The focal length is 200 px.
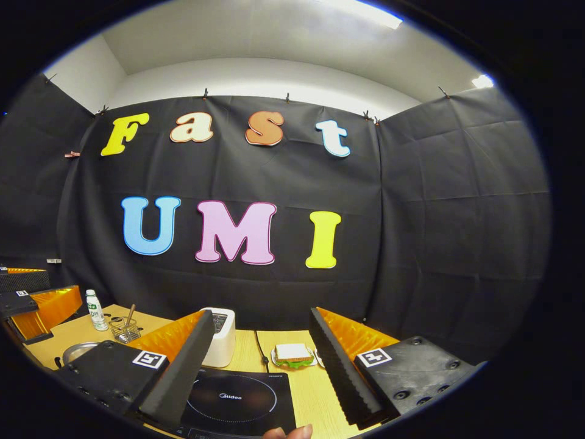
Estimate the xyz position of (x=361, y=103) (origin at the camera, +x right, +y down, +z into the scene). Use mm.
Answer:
(628, -1088, 1319)

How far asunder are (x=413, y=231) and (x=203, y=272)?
1112 millimetres

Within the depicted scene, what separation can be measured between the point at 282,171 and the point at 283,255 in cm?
47.7

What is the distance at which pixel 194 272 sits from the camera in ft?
2.71

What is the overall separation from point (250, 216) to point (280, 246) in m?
0.21

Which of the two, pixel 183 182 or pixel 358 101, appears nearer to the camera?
pixel 183 182

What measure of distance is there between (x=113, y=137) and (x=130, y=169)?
1.193ft

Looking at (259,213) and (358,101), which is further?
(358,101)

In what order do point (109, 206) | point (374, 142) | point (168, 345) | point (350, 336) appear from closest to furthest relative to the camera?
point (168, 345) < point (350, 336) < point (109, 206) < point (374, 142)

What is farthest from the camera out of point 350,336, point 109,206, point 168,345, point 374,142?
point 374,142

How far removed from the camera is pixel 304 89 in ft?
3.97

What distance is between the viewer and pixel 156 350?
2.39 inches

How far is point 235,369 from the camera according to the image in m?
0.43

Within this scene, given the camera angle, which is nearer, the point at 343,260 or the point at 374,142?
the point at 343,260

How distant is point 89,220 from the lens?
0.65m

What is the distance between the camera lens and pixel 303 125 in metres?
1.09

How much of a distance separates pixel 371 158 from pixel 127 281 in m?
1.66

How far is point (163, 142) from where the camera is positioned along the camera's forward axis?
0.85 m

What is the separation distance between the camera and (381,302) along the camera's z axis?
977 millimetres

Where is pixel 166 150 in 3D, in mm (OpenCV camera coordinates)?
(-656, -435, 848)

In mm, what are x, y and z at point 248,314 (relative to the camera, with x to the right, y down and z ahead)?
(-199, 534, 864)

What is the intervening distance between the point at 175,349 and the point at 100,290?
119.7cm

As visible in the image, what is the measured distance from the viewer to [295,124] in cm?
107.5
